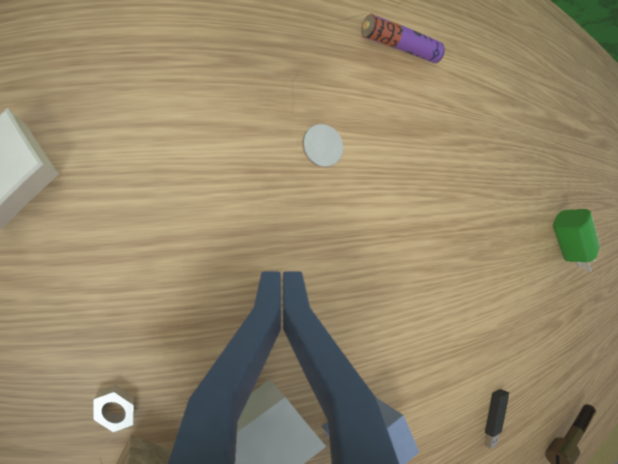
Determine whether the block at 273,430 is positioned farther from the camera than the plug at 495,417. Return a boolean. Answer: false
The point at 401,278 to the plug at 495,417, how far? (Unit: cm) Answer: My estimate is 14.1 cm.
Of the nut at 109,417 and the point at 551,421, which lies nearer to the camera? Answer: Should be the nut at 109,417.
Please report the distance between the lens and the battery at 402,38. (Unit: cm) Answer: It's 16.5 cm away.
